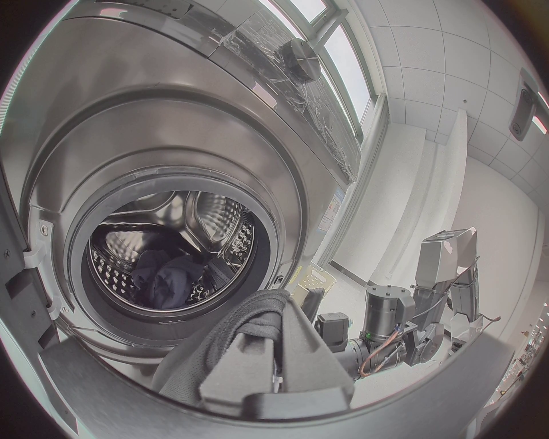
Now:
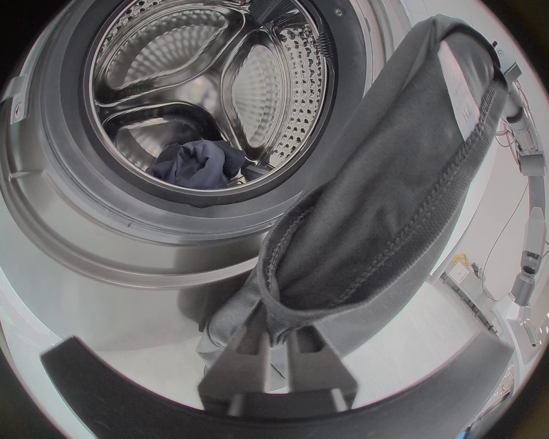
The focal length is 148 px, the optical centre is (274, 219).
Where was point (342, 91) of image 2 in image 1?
[260, 249]
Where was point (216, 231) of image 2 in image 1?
[181, 342]
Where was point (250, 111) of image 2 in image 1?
[210, 218]
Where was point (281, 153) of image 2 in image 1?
[236, 251]
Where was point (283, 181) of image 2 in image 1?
[222, 303]
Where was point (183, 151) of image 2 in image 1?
[158, 277]
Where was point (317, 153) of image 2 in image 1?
[243, 287]
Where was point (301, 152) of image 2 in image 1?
[235, 281]
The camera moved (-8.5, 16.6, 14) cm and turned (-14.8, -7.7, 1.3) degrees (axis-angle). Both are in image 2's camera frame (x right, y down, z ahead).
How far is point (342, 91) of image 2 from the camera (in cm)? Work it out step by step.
In image 1: (260, 249)
Lens distortion: too large to triangulate
Depth ≈ 15.9 cm
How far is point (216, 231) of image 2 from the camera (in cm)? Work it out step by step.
In image 1: (181, 342)
Lens distortion: too large to triangulate
Depth ≈ 13.9 cm
